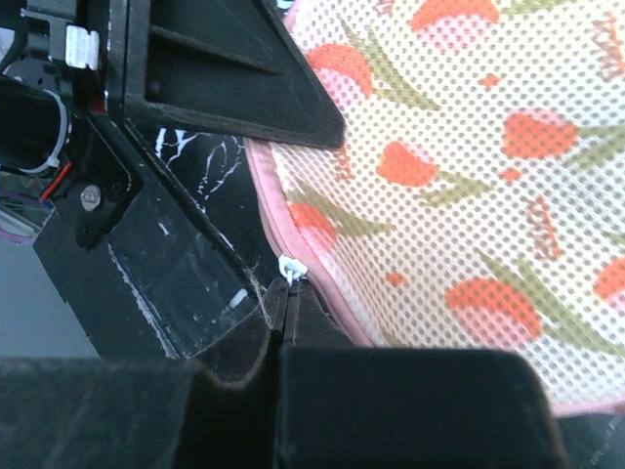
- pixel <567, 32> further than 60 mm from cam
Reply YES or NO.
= YES
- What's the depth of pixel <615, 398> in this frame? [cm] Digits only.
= 12.3
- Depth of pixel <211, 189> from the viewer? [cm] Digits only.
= 26.5
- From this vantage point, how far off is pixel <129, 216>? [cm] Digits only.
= 29.9
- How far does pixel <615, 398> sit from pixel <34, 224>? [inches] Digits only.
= 15.4
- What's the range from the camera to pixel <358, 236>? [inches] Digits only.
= 6.1
